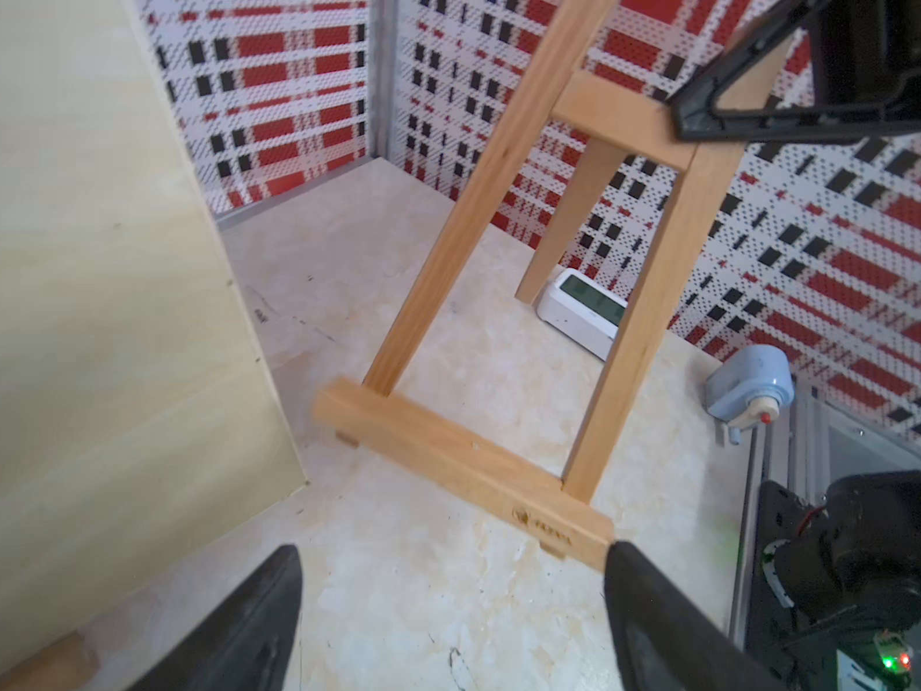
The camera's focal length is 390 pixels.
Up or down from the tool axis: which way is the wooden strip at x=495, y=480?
down

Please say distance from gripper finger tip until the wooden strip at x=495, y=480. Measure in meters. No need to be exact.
0.13 m

